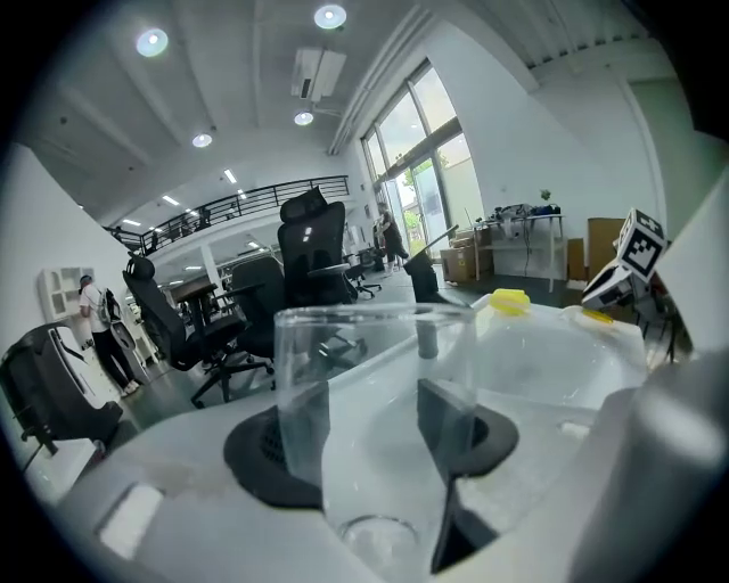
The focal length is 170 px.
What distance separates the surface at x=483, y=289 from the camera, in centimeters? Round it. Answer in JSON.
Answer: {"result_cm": 178}
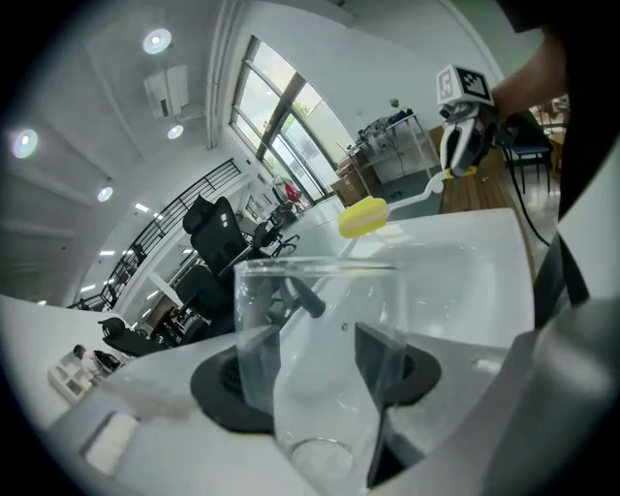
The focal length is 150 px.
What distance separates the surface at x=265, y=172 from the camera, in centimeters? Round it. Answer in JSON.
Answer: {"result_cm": 458}
